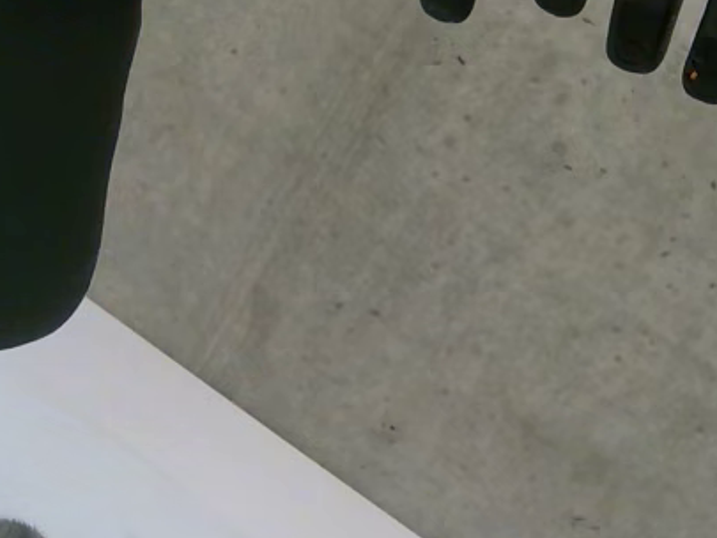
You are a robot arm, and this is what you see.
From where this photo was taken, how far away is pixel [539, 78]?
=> Maybe 64.7 cm.
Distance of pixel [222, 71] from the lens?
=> About 74.3 cm.
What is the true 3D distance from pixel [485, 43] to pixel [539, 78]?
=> My estimate is 6.2 cm.
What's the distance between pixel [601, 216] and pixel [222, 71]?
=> ~41.5 cm
